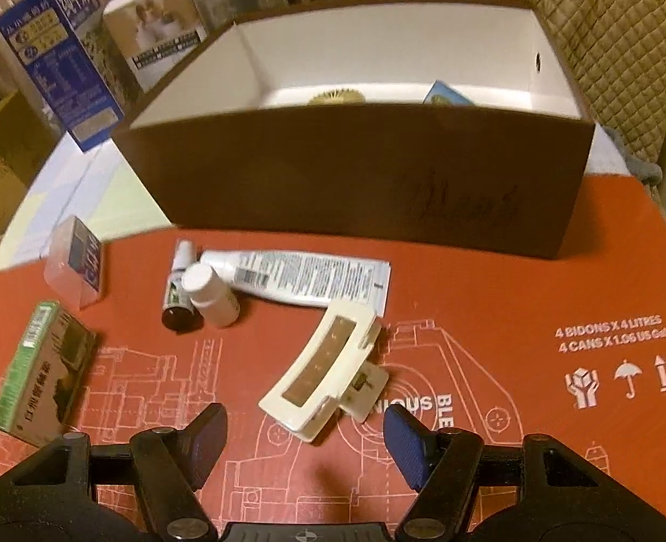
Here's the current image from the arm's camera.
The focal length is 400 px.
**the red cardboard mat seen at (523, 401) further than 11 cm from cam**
Yes

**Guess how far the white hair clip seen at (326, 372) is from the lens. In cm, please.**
22.8 cm

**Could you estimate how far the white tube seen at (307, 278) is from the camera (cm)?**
28.8 cm

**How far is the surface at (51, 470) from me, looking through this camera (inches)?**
2.5 in

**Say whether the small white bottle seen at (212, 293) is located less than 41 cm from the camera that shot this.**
Yes

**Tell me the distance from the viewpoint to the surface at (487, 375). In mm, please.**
228 mm

